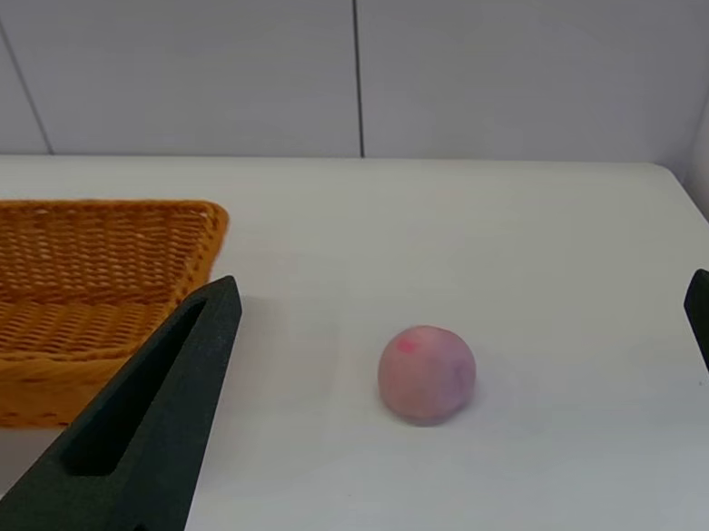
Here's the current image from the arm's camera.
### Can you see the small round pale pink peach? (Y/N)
Y.

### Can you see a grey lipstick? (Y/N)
N.

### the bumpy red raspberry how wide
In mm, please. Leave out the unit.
Not in this picture.

